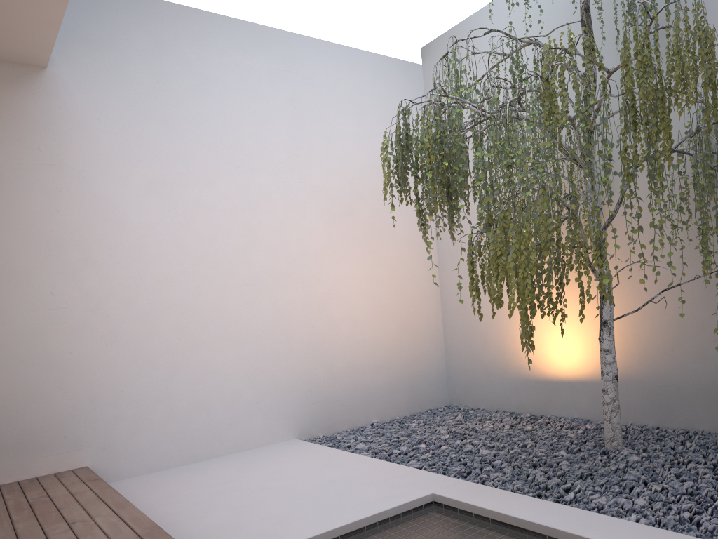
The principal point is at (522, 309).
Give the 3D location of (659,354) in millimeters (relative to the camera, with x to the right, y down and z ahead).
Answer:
(895, 300, 3899)

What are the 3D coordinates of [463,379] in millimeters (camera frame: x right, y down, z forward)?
(-550, 642, 5418)

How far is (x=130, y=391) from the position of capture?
384 centimetres

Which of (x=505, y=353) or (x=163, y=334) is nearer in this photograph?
(x=163, y=334)

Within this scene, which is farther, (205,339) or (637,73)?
(205,339)

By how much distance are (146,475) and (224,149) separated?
7.57ft

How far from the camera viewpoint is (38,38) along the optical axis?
3.26 meters

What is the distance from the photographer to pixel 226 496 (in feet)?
10.5

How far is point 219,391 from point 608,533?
10.5 ft

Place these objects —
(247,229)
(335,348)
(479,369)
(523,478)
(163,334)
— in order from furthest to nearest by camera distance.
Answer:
1. (479,369)
2. (335,348)
3. (247,229)
4. (163,334)
5. (523,478)

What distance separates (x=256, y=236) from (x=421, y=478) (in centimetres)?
243

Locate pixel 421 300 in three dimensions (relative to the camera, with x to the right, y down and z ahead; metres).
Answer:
(-0.96, -0.08, 5.44)

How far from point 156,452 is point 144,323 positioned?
2.83 ft

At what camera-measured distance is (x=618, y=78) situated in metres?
3.99

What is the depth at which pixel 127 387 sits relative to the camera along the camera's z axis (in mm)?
3825

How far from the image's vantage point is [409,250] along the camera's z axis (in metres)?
5.36

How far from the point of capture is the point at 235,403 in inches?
168

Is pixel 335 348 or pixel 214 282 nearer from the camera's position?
pixel 214 282

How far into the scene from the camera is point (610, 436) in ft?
11.4

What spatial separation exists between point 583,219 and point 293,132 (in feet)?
7.93

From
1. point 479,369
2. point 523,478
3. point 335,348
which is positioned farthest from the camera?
point 479,369

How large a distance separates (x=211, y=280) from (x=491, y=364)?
7.44ft

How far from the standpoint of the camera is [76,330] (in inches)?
144
